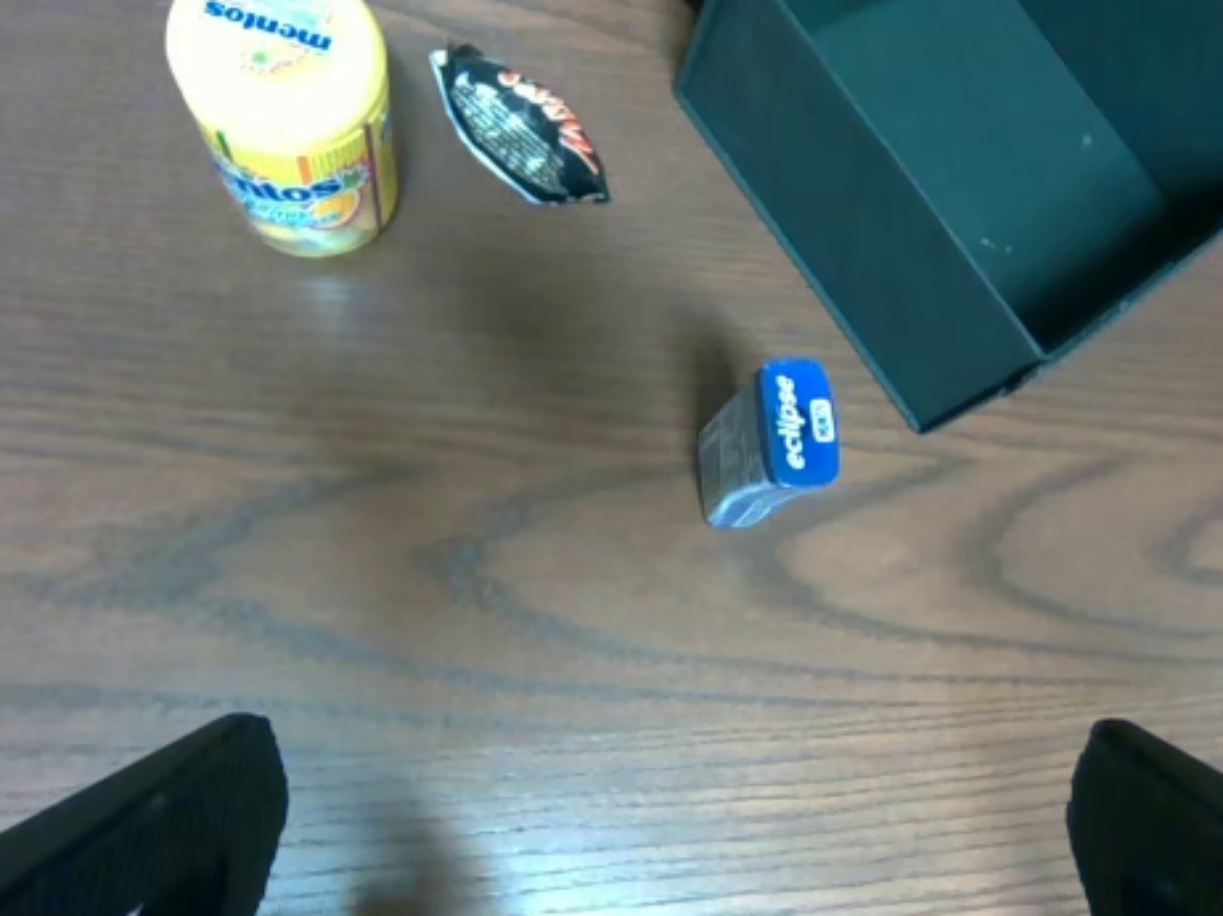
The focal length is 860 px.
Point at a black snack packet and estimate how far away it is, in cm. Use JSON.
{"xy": [514, 123], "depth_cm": 32.5}
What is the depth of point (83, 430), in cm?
27.8
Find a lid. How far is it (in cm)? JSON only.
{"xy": [273, 43], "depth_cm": 22.8}
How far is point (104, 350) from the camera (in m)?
0.285
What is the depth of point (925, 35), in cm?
40.5
